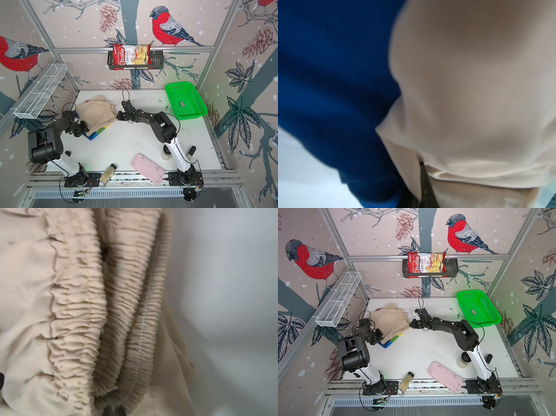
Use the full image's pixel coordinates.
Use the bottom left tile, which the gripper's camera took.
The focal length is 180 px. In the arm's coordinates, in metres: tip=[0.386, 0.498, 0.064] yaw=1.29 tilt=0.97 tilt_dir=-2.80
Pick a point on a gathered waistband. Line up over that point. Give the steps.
Gathered waistband: pixel (80, 297)
Going straight down, the gripper lands at: (138, 406)
Error right in the picture ≈ -0.007 m
Error up in the picture ≈ 0.056 m
Picture right, in the arm's axes = (cos(yaw), sin(yaw)) = (cos(1.29), sin(1.29)) = (0.277, 0.961)
Picture up, in the arm's axes = (-sin(yaw), cos(yaw)) = (-0.961, 0.277)
Move = error right · picture right + error up · picture up = -0.007 · (0.277, 0.961) + 0.056 · (-0.961, 0.277) = (-0.056, 0.009) m
Target = tip + move = (0.386, 0.498) + (-0.056, 0.009) = (0.330, 0.507) m
Distance to move = √((-0.056)² + 0.009²) = 0.057 m
Already lined up (within 0.02 m)? 0.057 ≥ 0.02, so no
